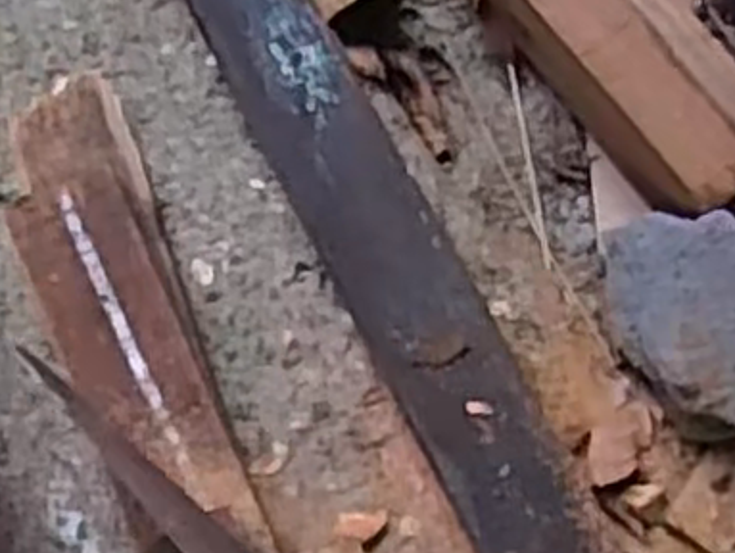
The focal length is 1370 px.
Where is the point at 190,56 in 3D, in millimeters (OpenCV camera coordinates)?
(-98, -122, 746)

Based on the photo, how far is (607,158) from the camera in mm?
730

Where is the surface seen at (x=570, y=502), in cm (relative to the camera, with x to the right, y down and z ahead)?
(9.5, 10.5, 65.5)

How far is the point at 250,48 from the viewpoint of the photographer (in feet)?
2.31

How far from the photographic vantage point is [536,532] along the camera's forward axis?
651 mm

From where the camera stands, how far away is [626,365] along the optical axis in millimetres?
716

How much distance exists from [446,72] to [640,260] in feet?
0.53

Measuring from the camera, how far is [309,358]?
71.5cm

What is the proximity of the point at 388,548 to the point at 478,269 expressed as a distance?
0.493ft

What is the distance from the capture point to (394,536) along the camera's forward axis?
2.290 ft

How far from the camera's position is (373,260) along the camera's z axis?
67.7 cm

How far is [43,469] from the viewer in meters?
0.71

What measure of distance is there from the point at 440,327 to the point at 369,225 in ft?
0.20

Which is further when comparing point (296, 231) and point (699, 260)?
point (296, 231)

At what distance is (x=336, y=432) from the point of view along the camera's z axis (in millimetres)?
710

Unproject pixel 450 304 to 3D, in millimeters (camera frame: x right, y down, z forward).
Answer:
(40, 13, 671)

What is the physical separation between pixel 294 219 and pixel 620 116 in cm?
17.8

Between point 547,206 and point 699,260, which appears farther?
point 547,206

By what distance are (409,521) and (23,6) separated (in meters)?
0.35

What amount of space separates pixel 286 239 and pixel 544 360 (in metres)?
0.15
